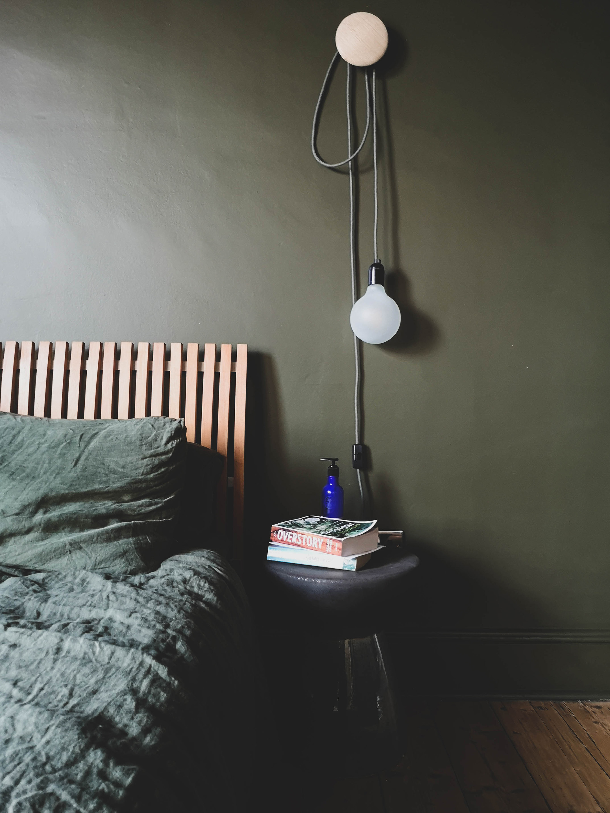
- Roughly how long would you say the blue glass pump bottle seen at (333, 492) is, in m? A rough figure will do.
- Roughly 0.13 metres.
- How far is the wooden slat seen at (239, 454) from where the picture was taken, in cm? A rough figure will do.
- Roughly 127 centimetres.
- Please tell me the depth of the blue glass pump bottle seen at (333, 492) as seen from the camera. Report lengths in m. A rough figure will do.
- Roughly 1.23 metres.
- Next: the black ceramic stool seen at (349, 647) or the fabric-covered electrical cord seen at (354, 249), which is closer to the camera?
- The black ceramic stool.
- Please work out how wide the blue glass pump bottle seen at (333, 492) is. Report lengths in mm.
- Roughly 44 millimetres.
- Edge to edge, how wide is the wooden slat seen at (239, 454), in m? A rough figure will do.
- Roughly 0.02 metres.
